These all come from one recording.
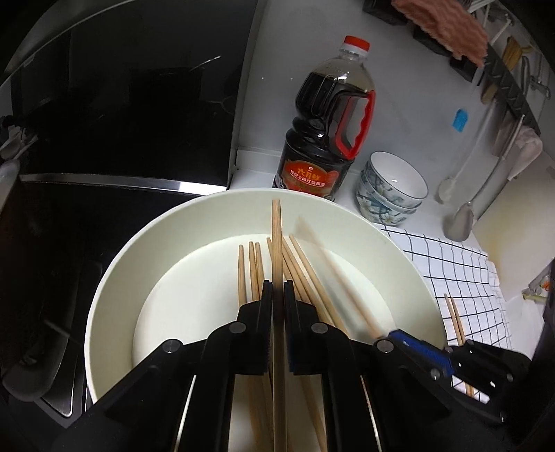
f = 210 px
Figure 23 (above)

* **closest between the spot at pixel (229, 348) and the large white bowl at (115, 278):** spot at pixel (229, 348)
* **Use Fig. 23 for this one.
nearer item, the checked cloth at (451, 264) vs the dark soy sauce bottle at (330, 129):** dark soy sauce bottle
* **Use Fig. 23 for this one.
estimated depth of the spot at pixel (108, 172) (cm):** 26.8
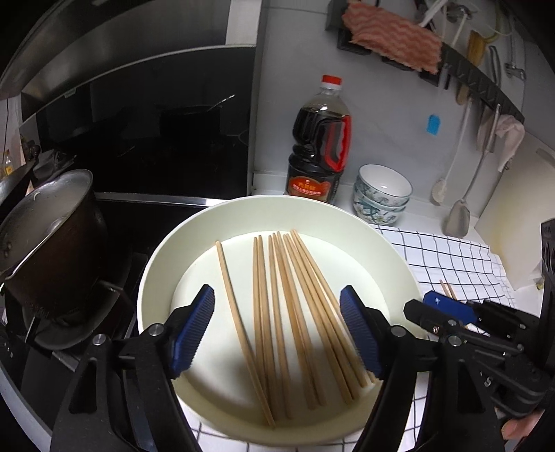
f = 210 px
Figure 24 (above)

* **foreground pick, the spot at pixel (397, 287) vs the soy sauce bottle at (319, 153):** spot at pixel (397, 287)
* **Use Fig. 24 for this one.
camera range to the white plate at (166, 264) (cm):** 20.8
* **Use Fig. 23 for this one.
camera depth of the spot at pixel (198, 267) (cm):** 19.5
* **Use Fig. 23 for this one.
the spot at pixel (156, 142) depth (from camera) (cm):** 24.4
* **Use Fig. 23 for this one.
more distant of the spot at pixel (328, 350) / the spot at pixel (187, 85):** spot at pixel (187, 85)
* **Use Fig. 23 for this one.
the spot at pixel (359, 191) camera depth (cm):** 32.8
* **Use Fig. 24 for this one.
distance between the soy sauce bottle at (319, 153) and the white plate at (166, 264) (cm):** 27.2
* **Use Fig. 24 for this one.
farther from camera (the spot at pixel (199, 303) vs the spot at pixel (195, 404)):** spot at pixel (195, 404)
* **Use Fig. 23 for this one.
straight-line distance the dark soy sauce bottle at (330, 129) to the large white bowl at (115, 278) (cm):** 26.2
